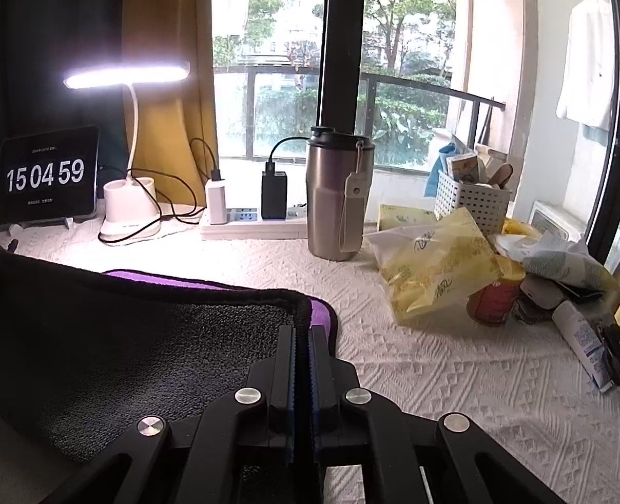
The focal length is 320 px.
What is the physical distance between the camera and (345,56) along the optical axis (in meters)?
0.534

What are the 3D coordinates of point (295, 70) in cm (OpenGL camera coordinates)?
(-8.0, 112.3, -173.5)

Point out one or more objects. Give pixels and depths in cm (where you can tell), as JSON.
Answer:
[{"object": "white basket", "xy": [470, 200]}, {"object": "towel", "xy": [124, 335], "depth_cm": 15.1}, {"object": "steel tumbler", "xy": [336, 194], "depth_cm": 38.2}]

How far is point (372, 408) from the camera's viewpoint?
73 mm

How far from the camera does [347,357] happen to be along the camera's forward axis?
0.894ft

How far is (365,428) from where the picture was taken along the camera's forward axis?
69 mm

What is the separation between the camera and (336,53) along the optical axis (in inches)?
21.06

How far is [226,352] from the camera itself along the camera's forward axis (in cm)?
14.1

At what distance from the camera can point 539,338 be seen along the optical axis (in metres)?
0.280

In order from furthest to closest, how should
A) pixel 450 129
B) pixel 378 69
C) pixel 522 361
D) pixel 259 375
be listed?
pixel 450 129
pixel 378 69
pixel 522 361
pixel 259 375

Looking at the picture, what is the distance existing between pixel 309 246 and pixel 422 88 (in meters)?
2.135

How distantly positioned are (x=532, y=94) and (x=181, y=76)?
2.257 metres

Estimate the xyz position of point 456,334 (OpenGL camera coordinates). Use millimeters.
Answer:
(154, -86, -299)

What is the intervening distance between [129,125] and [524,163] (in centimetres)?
230.5

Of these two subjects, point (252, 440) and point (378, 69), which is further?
point (378, 69)

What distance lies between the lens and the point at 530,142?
1715 mm

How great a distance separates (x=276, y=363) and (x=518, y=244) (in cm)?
37.6

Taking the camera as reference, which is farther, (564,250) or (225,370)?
(564,250)
